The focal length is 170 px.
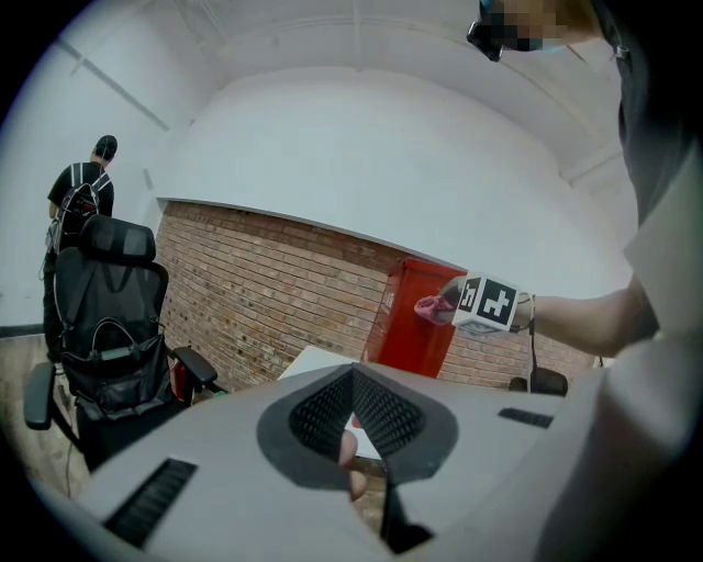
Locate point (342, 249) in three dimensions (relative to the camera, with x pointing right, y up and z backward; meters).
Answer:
(-0.048, 0.190, -0.975)

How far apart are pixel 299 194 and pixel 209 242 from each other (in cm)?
85.2

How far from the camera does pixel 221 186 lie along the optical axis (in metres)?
0.91

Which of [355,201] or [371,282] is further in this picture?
[371,282]

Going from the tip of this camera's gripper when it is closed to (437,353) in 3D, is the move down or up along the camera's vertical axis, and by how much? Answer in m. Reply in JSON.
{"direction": "down", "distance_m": 0.143}

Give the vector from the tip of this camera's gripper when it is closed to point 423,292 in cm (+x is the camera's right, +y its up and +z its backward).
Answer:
(18.0, 2.5, -29.5)

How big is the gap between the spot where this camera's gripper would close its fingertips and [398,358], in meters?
0.35

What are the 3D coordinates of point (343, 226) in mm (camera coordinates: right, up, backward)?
(-36, 287, -842)

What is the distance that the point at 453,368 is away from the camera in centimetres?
90.3

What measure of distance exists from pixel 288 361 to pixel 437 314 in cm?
96.8

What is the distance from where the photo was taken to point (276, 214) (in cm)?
88.9

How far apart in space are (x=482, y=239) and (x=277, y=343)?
139.0 cm

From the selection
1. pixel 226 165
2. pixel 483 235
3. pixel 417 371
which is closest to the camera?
pixel 417 371

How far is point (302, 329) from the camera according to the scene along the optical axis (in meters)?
0.97

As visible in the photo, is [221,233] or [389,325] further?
[221,233]

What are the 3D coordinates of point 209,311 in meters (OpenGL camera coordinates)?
(-1.060, -0.225, -1.019)

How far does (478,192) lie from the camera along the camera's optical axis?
2.584 ft

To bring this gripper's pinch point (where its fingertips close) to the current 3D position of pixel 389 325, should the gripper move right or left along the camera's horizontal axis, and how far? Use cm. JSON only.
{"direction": "right", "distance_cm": 9.4}

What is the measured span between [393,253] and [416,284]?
0.58 m

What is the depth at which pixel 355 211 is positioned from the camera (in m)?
0.84

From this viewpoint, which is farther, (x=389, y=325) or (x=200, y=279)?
(x=200, y=279)

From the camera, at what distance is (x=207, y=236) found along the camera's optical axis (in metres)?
1.05

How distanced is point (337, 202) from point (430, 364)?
33.27 inches

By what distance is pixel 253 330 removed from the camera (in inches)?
38.90

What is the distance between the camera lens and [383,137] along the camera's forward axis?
0.84 meters

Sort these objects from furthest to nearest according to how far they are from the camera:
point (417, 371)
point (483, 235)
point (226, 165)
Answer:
1. point (226, 165)
2. point (483, 235)
3. point (417, 371)

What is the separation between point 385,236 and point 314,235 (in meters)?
0.43
